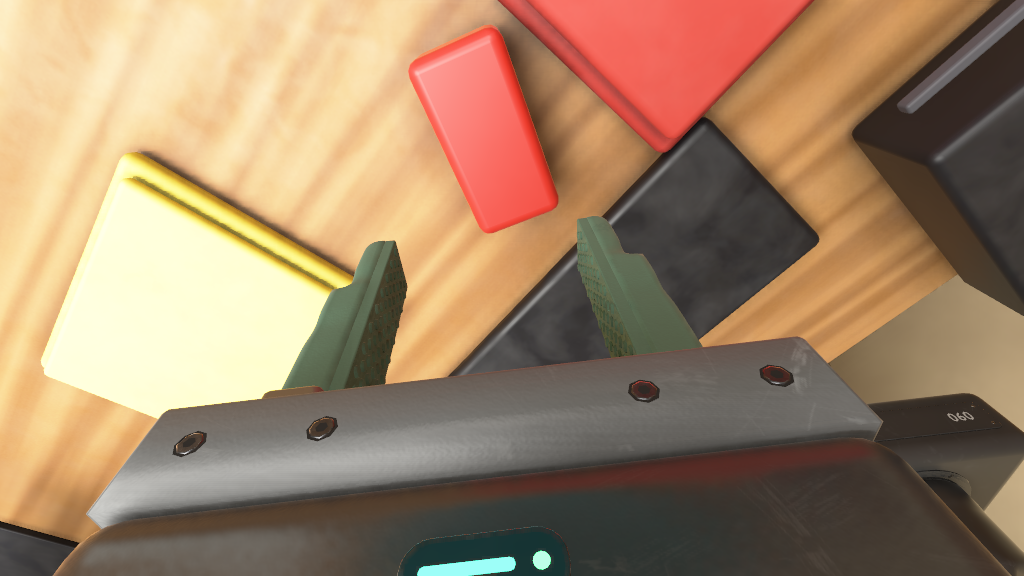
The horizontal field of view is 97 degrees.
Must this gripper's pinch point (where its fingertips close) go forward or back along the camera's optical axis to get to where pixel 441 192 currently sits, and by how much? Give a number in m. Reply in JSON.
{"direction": "forward", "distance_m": 0.191}

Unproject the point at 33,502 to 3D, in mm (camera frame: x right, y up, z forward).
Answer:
(-544, -244, 520)

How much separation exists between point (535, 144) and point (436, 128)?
0.206 feet

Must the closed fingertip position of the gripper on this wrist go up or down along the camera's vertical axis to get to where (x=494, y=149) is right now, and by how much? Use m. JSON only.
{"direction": "up", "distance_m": 0.076}

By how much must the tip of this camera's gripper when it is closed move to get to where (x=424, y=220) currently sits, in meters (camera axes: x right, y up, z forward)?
(-0.062, 0.042, 0.203)

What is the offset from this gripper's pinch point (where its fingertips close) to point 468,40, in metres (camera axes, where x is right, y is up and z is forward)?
(-0.017, 0.128, 0.096)

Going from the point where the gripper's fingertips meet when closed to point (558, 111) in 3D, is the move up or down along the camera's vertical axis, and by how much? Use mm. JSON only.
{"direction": "up", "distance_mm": 114}

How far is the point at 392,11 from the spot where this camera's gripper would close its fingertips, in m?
0.22

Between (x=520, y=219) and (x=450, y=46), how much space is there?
0.11 m

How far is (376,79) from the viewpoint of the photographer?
310mm

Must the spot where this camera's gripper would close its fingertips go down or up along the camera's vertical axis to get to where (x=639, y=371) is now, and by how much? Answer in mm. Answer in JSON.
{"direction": "down", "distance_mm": 26}

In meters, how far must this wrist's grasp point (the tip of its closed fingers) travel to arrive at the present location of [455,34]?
0.21

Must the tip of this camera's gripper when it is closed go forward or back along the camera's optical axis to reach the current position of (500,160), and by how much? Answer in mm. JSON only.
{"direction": "forward", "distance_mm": 130}

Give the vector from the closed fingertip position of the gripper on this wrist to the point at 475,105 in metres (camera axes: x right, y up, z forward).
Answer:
(-0.014, 0.098, 0.112)

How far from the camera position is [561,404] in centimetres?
7.0

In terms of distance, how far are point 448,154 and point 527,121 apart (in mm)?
54

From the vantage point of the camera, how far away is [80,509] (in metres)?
0.53

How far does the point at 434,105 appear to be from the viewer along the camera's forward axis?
274 millimetres

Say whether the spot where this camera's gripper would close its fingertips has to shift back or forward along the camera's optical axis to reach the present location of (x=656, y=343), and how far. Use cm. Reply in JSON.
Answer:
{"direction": "back", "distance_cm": 6.5}

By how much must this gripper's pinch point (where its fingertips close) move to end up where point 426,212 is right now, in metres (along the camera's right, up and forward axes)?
(-0.060, 0.048, 0.199)
